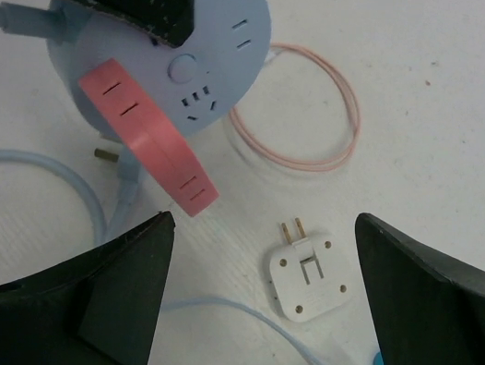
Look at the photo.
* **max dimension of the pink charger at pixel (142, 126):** 2.7 inches
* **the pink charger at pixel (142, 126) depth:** 5.0 inches
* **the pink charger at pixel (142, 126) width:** 0.7 inches
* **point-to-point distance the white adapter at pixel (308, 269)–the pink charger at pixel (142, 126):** 7.4 inches
